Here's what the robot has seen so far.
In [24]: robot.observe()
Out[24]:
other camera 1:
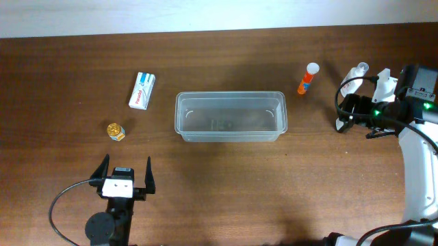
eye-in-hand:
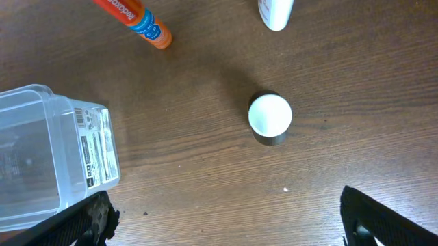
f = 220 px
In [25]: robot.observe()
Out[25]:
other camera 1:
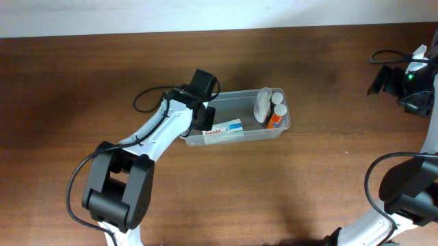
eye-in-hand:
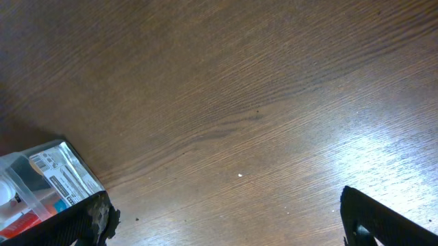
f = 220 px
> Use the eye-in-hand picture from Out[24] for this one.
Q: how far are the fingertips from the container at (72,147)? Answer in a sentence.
The straight-line distance between the gripper tips and the container at (72,147) is 19.1 centimeters.
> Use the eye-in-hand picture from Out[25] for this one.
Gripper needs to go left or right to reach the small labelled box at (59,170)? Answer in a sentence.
In the photo, the small labelled box at (59,170) is found to the left of the gripper.
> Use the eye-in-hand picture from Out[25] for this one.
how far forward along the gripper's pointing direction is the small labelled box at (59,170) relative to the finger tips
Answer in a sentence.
In the gripper's forward direction, the gap from the tips to the small labelled box at (59,170) measures 16.3 centimeters.
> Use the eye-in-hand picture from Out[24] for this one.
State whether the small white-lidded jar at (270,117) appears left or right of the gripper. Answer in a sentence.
Relative to the gripper, the small white-lidded jar at (270,117) is on the right.
